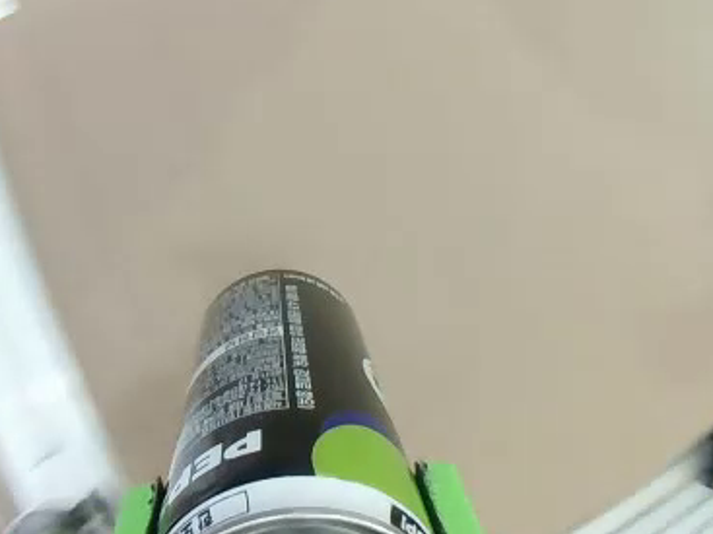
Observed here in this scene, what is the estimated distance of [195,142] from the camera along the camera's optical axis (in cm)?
44.1

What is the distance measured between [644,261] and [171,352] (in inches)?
13.42

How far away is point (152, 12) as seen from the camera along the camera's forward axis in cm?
44.1

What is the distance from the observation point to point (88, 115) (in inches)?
16.90

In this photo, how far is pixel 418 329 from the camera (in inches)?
18.06

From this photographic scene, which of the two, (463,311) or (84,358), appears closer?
(84,358)

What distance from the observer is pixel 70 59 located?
16.90 inches

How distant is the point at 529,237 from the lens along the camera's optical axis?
0.48 meters

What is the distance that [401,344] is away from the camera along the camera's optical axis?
45.6 cm

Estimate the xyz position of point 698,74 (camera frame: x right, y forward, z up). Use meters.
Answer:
(0.280, 0.514, 0.158)

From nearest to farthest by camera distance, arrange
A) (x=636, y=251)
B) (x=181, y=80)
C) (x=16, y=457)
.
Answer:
(x=16, y=457)
(x=181, y=80)
(x=636, y=251)

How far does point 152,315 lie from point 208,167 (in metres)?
0.10

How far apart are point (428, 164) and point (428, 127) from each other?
26 mm

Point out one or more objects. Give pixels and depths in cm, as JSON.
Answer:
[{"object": "held can", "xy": [292, 455], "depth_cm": 12.5}]

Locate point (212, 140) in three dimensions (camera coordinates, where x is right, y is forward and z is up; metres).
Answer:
(-0.092, 0.443, 0.083)

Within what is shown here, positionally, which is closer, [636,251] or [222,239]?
[222,239]

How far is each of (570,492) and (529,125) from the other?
26.1 centimetres

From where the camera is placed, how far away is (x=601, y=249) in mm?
487
